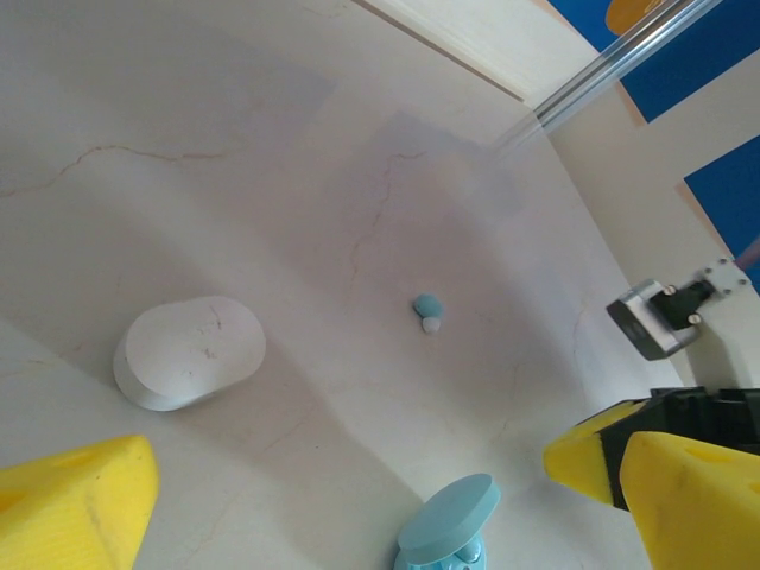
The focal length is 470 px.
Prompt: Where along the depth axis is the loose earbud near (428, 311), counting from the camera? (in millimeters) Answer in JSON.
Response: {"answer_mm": 324}

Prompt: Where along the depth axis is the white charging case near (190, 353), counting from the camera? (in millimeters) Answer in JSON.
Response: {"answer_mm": 180}

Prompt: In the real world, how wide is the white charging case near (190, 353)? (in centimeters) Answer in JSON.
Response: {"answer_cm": 4.0}

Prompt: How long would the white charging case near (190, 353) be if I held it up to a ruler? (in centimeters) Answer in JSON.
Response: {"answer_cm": 6.0}

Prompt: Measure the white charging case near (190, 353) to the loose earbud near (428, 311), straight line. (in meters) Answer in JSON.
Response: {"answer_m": 0.179}

